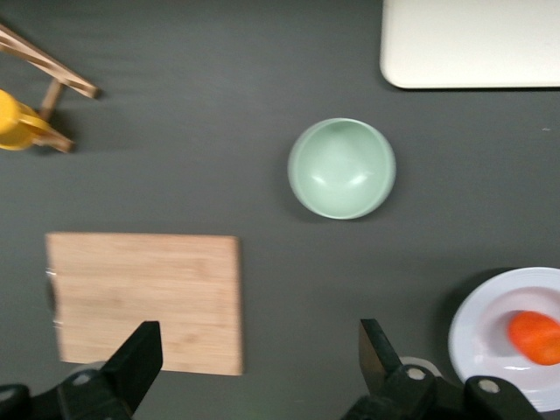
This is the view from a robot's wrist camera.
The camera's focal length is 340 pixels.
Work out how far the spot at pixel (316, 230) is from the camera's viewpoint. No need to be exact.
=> I'd say 53 centimeters.
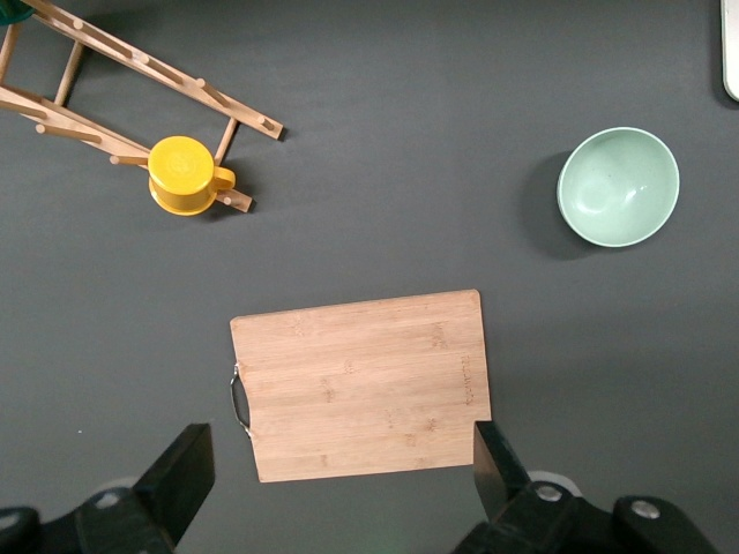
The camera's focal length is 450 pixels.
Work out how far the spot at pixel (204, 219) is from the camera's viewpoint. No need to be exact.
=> I'd say 59 centimeters.
